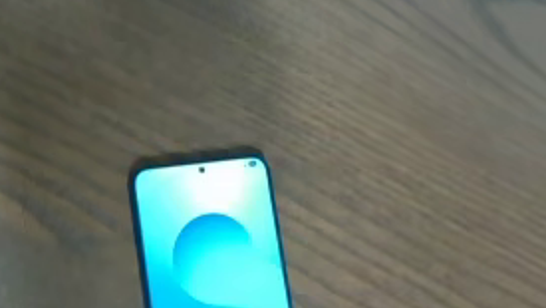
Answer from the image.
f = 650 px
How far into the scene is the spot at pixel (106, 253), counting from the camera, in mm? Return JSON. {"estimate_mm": 308}
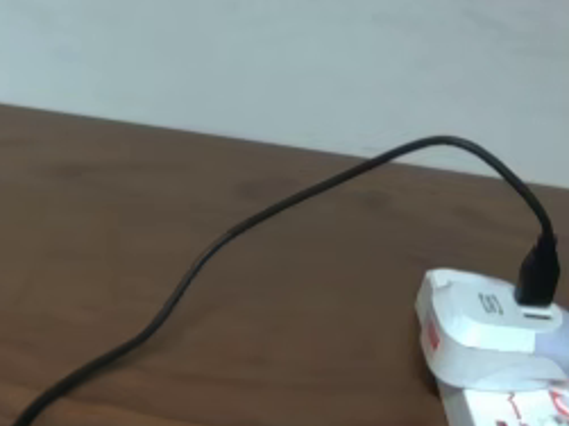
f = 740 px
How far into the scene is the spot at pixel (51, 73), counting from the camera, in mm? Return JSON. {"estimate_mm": 595}
